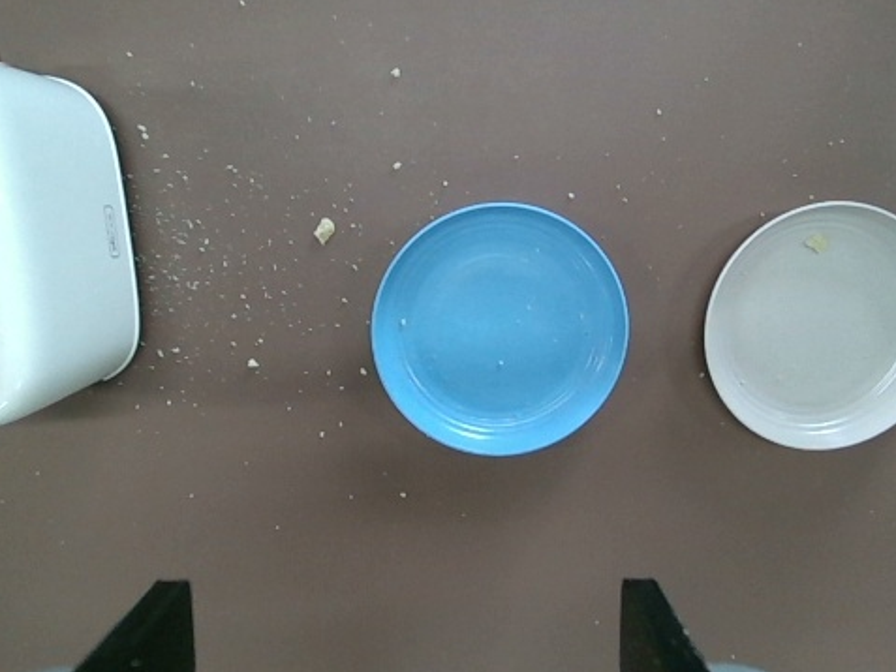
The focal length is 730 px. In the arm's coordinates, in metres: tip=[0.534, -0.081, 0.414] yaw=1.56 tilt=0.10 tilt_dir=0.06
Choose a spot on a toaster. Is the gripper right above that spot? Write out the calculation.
Toaster: at (21, 143)
Spot straight below the gripper: (438, 298)
Error right in the picture ≈ -0.239 m
Error up in the picture ≈ 0.117 m
Picture right, in the arm's axes = (cos(yaw), sin(yaw)) = (cos(1.56), sin(1.56)) = (0.011, 1.000)
Picture up, in the arm's axes = (-sin(yaw), cos(yaw)) = (-1.000, 0.011)
Move = error right · picture right + error up · picture up = -0.239 · (0.011, 1.000) + 0.117 · (-1.000, 0.011) = (-0.120, -0.238) m
Target = tip + move = (0.534, -0.081) + (-0.120, -0.238) = (0.414, -0.319) m
Length of the move = √((-0.120)² + (-0.238)²) = 0.267 m
Lined up (within 0.02 m)? 0.267 ≥ 0.02, so no
